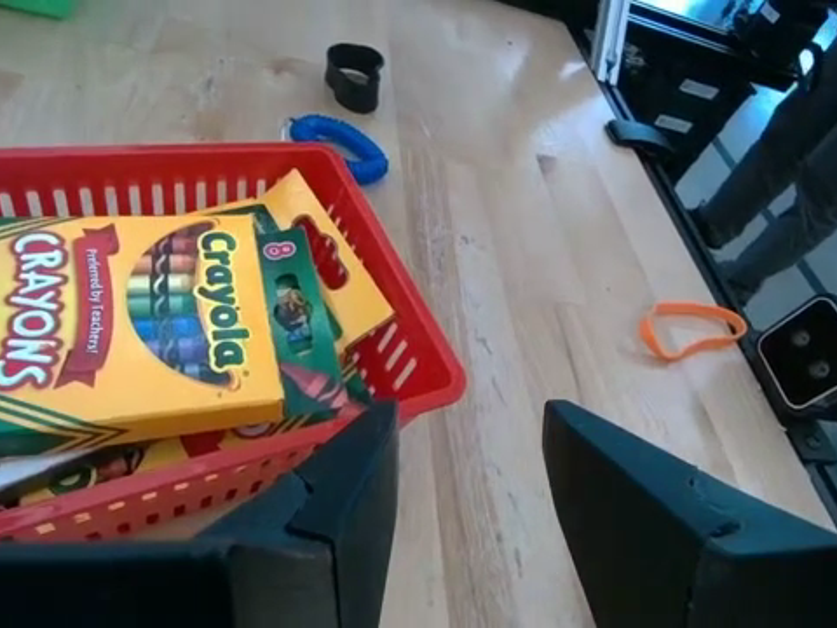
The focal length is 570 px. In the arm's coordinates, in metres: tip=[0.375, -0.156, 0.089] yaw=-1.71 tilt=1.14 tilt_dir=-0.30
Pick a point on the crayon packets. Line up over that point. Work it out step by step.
Crayon packets: pixel (88, 323)
Spot straight below the gripper: (357, 576)
Gap right in the image ≈ -0.087 m
Gap up in the image ≈ 0.036 m
Image right, in the arm's axes = (cos(yaw), sin(yaw)) = (cos(-1.71), sin(-1.71)) = (-0.139, -0.990)
Image up, in the arm's axes = (-sin(yaw), cos(yaw)) = (0.990, -0.139)
Move = gap right × image right + gap up × image up = -0.087 × (-0.139, -0.990) + 0.036 × (0.990, -0.139) = (0.048, 0.081) m
New position = tip + move = (0.375, -0.156) + (0.048, 0.081) = (0.423, -0.075) m
Distance to move = √(0.048² + 0.081²) = 0.094 m
Lined up before the move (within 0.02 m)? 0.094 ≥ 0.02, so no
